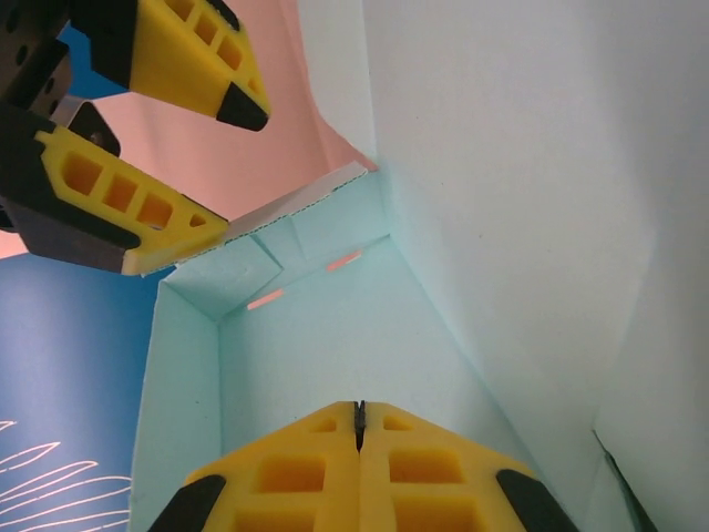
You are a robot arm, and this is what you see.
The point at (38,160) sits 12 cm from the camera.
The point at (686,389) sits 6 cm from the camera.
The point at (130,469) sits 35 cm from the camera.
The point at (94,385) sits 36 cm from the camera.
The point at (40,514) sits 34 cm from the camera.
